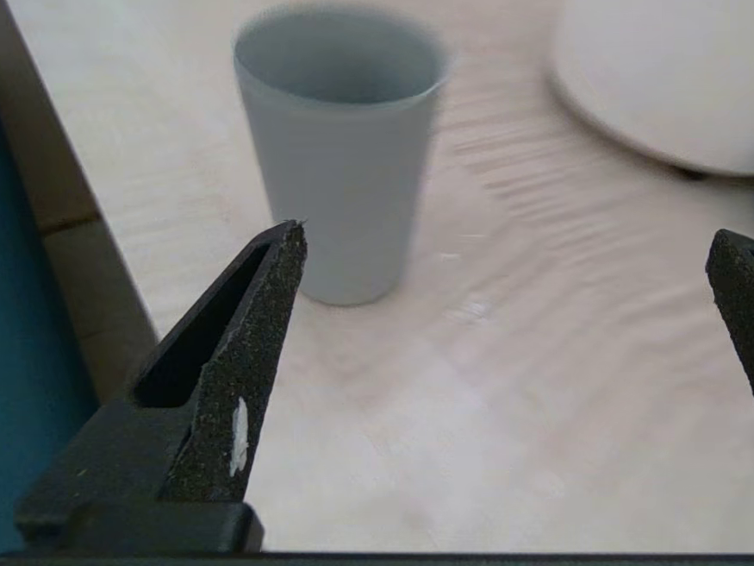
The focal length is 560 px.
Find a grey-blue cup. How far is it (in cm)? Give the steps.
Location: (340, 64)
Edge pixels: (325, 3), (397, 283)
Size in the image = √((397 - 325)² + (283 - 3)²) = 289 px
Real size ≈ 13.0 cm
Depth = focal length × real size / size in the image = 560 × 13.0 / 289 = 25.2 cm
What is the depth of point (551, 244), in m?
0.326
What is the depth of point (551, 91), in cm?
44.7
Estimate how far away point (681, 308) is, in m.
0.302
